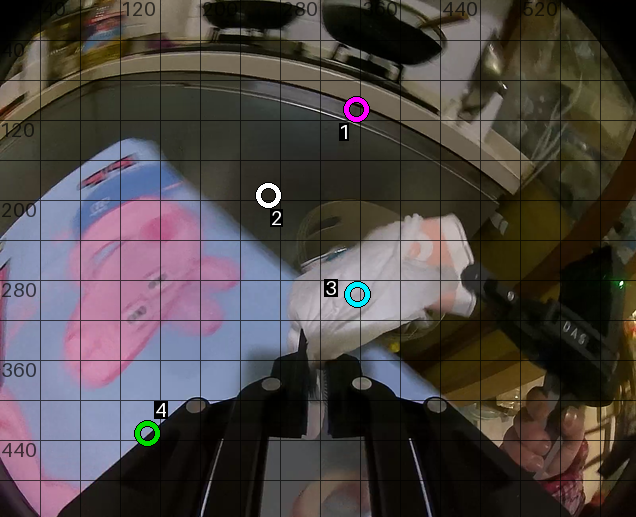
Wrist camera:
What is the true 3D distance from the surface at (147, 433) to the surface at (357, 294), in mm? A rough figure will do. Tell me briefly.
Straight line: 160 millimeters.
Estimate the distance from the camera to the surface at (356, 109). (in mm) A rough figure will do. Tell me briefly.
Estimated at 365 millimeters.
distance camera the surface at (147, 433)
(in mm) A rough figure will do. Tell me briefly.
Its depth is about 104 millimeters.
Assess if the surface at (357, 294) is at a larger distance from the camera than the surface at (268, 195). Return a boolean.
False
